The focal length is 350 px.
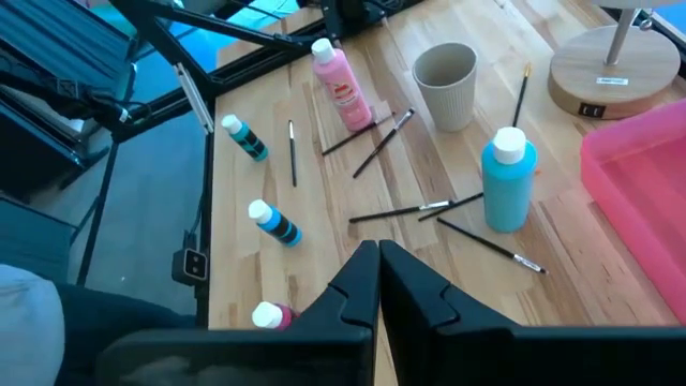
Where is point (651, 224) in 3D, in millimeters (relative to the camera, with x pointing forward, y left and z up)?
(383, -335, -35)

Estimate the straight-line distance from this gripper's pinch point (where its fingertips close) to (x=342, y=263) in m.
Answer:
0.39

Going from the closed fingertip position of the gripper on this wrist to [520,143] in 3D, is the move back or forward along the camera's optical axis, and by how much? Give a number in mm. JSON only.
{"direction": "forward", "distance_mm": 195}

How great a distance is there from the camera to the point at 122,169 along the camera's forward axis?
2.27 meters

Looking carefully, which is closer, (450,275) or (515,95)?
(450,275)

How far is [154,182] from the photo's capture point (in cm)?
206.2

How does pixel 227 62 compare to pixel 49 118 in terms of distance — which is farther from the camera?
pixel 49 118

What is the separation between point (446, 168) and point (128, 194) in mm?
2190

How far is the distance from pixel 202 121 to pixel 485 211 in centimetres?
60.4

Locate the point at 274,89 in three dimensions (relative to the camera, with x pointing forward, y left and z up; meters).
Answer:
(0.736, 0.160, 0.220)

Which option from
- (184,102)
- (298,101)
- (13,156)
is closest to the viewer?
(298,101)

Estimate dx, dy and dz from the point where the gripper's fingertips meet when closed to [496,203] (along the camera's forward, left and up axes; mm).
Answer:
(264, -147, 8)

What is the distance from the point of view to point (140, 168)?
7.179ft

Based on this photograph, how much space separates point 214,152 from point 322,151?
0.25 meters

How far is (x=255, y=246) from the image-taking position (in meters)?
0.56

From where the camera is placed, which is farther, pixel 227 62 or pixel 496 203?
pixel 227 62

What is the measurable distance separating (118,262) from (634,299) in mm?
2150

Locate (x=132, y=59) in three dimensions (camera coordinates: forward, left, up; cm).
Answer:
(306.2, 193.9, 119.0)

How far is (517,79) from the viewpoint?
21.09 inches

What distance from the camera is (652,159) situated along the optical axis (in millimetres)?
413

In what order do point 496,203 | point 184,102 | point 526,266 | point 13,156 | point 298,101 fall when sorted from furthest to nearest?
point 13,156
point 184,102
point 298,101
point 526,266
point 496,203

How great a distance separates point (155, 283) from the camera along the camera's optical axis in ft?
5.49

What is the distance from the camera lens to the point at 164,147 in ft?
7.27

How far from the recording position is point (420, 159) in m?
0.53

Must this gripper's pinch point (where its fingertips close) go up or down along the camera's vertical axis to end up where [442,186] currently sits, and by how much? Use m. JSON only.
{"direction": "up", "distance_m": 0.029}

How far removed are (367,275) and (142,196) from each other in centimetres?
232.3

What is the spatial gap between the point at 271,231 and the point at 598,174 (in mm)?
403
